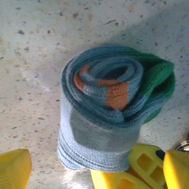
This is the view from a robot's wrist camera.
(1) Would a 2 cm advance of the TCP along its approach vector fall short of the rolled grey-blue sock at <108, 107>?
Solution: no
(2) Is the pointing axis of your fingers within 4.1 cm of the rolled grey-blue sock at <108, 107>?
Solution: yes
